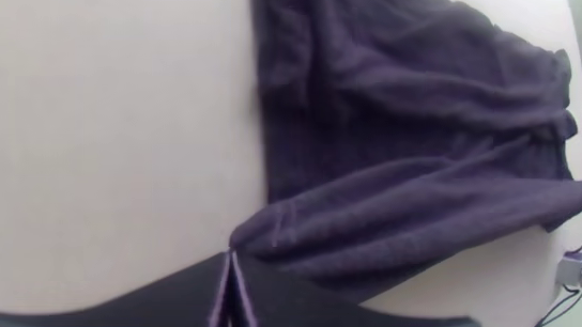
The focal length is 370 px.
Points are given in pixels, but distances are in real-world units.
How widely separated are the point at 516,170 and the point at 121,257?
1.428 ft

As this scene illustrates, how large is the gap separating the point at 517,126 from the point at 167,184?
410 millimetres

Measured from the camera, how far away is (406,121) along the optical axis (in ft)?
0.95

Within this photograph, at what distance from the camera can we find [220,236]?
21.4 cm

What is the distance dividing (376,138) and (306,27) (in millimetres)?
98

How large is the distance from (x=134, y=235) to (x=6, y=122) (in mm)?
94

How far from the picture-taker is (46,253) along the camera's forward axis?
0.16m

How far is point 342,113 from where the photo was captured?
25.6cm

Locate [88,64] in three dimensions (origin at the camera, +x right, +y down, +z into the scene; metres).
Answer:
(-0.106, -0.054, 0.170)

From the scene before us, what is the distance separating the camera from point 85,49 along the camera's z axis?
0.17 m

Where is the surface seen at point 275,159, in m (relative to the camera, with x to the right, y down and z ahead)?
(-0.010, -0.002, 0.231)

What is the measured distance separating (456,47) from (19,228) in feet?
1.32

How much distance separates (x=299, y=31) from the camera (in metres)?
0.23

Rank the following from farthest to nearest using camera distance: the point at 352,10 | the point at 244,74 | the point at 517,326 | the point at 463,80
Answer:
1. the point at 517,326
2. the point at 463,80
3. the point at 352,10
4. the point at 244,74

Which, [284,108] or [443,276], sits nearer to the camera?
[284,108]

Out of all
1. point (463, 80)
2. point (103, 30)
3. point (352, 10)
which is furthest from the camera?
point (463, 80)

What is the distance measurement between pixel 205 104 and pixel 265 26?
6.6 centimetres

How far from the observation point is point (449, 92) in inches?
12.62

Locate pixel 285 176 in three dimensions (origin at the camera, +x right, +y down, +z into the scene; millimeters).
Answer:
(-4, 8, 235)

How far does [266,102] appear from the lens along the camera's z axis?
0.23 meters

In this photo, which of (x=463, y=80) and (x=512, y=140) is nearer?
(x=463, y=80)

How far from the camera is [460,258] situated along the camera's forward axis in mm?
361
